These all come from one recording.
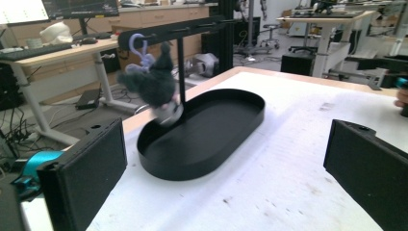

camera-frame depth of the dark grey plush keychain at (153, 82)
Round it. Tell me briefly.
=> Depth: 30 centimeters.
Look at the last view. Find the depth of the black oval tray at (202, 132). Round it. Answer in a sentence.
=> That's 40 centimeters.
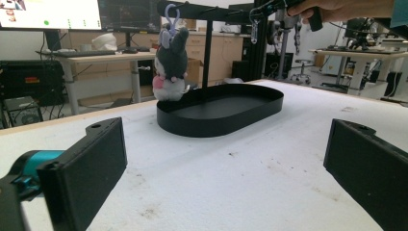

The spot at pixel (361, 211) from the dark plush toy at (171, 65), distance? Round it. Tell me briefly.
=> Around 30 centimeters.
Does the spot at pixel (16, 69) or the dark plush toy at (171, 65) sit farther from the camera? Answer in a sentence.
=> The spot at pixel (16, 69), it's more distant.
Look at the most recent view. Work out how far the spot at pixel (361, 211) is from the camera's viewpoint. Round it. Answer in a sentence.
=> It's roughly 18 centimeters from the lens.
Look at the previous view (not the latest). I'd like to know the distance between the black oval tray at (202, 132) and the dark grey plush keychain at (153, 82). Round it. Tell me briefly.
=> 15 centimeters
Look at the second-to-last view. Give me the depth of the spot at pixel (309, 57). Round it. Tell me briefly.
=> Roughly 200 centimeters.
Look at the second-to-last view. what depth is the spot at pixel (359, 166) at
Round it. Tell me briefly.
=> Close to 8 centimeters.
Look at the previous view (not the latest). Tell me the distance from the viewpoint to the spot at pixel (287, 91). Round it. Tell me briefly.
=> 56 centimeters.
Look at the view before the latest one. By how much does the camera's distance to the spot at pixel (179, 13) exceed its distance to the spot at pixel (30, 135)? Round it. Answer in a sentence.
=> Depth difference is 127 centimeters.
